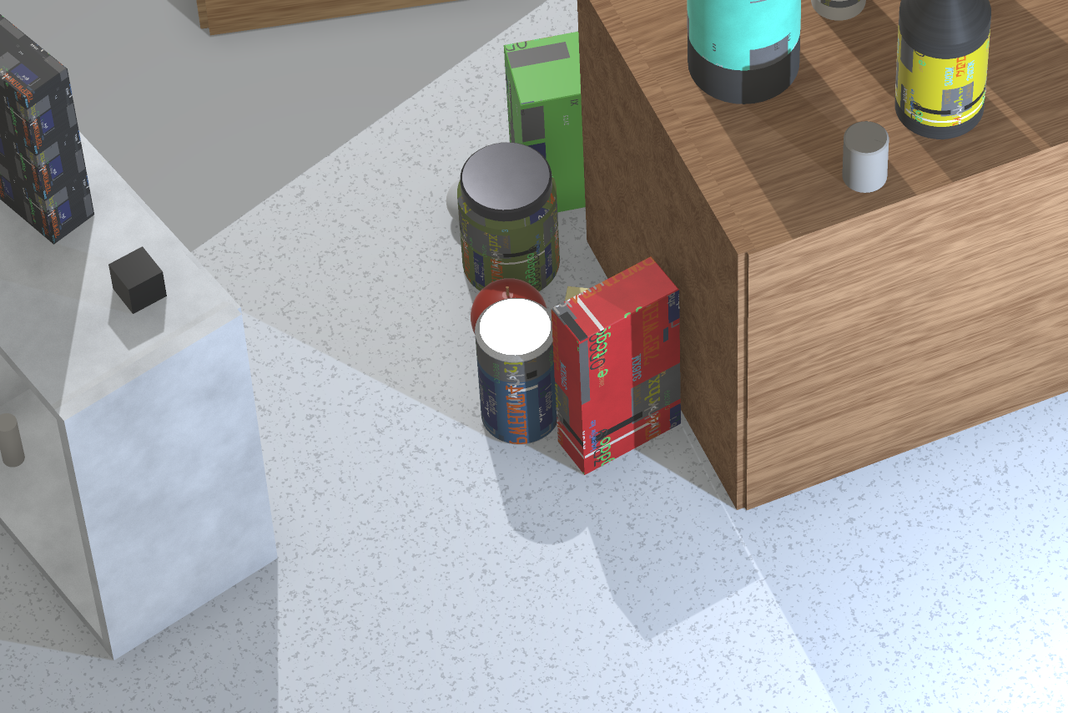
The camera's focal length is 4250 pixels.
From the lens, the cylinder at column 865, row 156 is about 3.2 m away.
From the lens, the can at column 516, row 371 is about 3.5 m away.
From the lens, the jar at column 508, row 216 is about 3.5 m away.
From the lens, the box at column 617, row 365 is about 3.4 m away.
From the lens, point column 488, row 250 is about 3.6 m away.
From the lens, point column 910, row 427 is about 3.5 m away.
The distance from the camera to point column 417, row 316 is 3.6 m.
